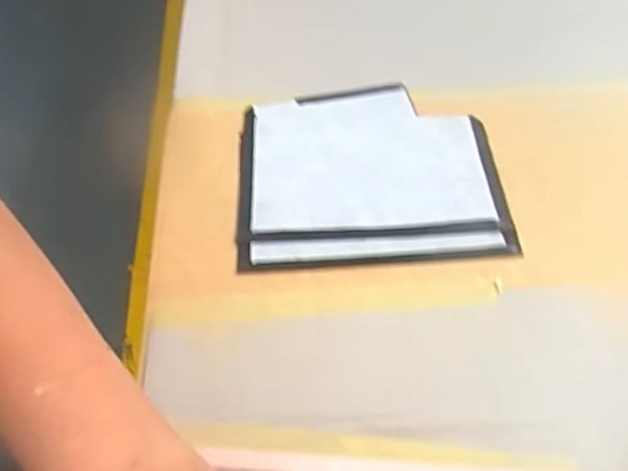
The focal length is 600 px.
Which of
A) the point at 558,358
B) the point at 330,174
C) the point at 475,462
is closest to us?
the point at 475,462

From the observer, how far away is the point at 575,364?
1.057ft

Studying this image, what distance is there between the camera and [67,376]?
0.798 ft

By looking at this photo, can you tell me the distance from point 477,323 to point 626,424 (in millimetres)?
87

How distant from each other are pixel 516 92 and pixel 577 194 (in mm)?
93

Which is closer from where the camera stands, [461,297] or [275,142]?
[461,297]

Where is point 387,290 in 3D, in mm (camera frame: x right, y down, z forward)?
(43, 32, 349)

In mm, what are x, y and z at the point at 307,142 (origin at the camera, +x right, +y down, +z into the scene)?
(-4, -66, 427)

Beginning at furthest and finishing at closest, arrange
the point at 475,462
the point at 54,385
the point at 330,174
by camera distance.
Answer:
the point at 330,174, the point at 475,462, the point at 54,385

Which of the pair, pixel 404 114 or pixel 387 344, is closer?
pixel 387 344

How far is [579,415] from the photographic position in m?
0.306

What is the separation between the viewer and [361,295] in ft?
1.141

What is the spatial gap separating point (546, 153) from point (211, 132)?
23.7 cm

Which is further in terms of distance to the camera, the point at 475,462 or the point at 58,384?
the point at 475,462

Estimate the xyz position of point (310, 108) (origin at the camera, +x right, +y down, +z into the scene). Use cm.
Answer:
(-0.2, -9.4, 44.5)

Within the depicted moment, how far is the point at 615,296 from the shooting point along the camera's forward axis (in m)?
0.343

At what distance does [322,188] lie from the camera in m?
0.398

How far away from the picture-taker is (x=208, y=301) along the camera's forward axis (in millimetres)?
349

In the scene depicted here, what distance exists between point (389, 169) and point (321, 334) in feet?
0.431

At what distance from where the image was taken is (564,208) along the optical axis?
1.332ft

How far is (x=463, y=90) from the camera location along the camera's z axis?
0.458m

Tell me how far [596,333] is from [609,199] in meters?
0.120

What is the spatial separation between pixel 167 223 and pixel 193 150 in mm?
66
